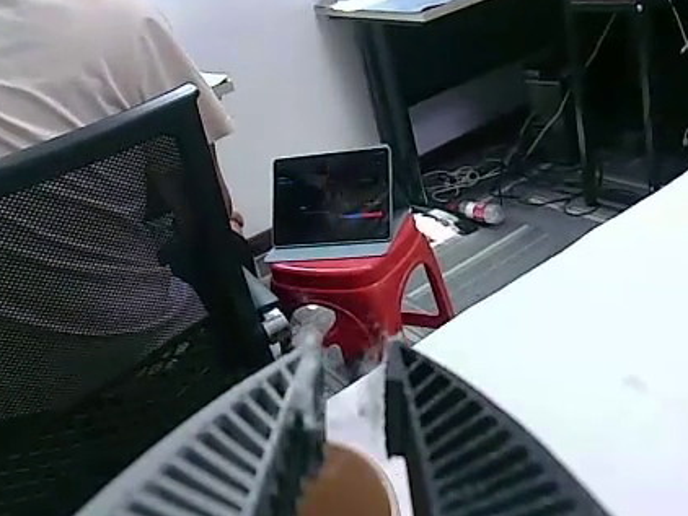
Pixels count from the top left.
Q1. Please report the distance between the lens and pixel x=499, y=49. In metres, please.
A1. 2.631 m.

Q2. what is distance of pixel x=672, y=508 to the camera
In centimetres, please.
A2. 43.6 cm.

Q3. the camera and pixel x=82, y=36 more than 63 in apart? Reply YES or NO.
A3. NO.

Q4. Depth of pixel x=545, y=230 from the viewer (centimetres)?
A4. 222.5 cm.

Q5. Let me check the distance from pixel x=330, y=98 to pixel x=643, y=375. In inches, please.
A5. 88.2 in.

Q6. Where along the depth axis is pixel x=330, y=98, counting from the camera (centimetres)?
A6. 265.7 cm.

